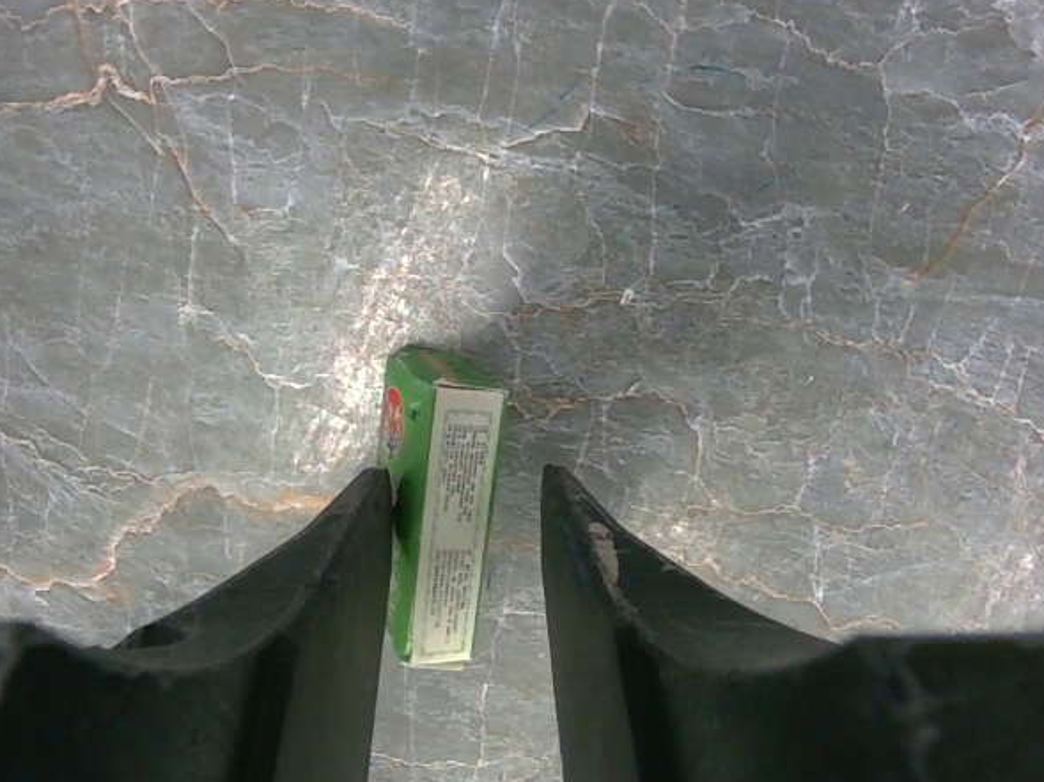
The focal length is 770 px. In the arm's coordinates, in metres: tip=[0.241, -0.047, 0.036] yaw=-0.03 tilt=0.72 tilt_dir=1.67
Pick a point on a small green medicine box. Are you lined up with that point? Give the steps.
Small green medicine box: pixel (445, 495)
Spot straight below the gripper: (462, 486)
Offset right in the picture: about -0.003 m
Offset up in the picture: about 0.000 m
Picture right, in the arm's axes = (cos(yaw), sin(yaw)) = (cos(-0.03), sin(-0.03)) = (1.000, -0.030)
Picture up, in the arm's axes = (-sin(yaw), cos(yaw)) = (0.030, 1.000)
Move = offset right * picture right + offset up * picture up = -0.003 * (1.000, -0.030) + 0.000 * (0.030, 1.000) = (-0.003, 0.000) m
Target = tip + move = (0.241, -0.047) + (-0.003, 0.000) = (0.238, -0.047) m
Distance to move = sqrt((-0.003)^2 + 0.000^2) = 0.003 m
Lined up (within 0.02 m)? 0.003 < 0.02, so yes
